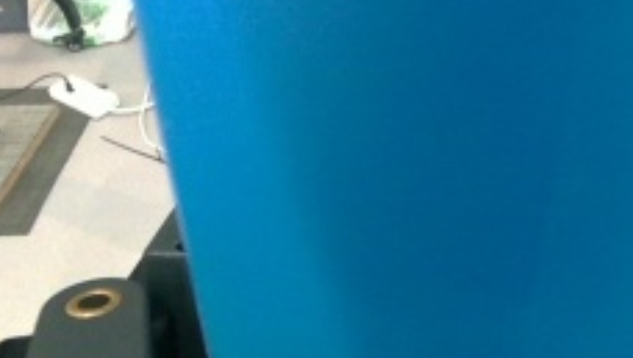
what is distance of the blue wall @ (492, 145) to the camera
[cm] 4.3 cm
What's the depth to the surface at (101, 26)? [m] 2.164 m
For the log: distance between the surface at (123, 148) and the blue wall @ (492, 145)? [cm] 169.5 cm
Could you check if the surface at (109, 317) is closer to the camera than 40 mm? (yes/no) No
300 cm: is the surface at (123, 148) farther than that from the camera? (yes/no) No
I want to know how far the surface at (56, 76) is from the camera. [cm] 198.3 cm
